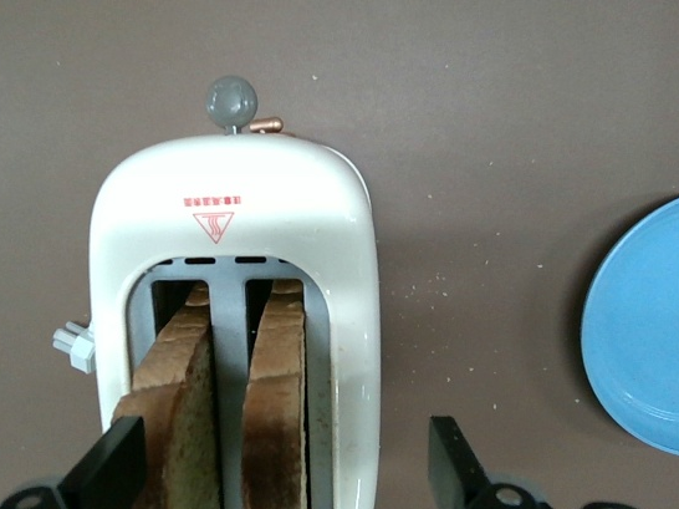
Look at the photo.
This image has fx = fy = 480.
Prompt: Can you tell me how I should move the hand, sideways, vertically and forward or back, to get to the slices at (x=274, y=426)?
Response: left: 0.4 centimetres; up: 0.7 centimetres; back: 1.4 centimetres

